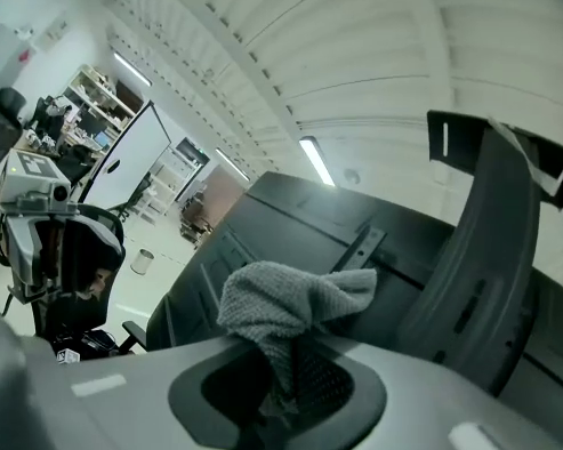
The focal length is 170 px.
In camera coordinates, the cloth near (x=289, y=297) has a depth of 0.08 m.
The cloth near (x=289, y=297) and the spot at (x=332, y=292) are 0.03 m apart.
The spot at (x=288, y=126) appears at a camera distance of 2.09 m.
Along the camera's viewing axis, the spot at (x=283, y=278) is 0.09 m out.
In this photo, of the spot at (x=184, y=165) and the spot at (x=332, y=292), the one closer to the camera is the spot at (x=332, y=292).
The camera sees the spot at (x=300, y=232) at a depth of 0.34 m.
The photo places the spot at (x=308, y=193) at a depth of 0.42 m.
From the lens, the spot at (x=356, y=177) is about 1.65 m away.
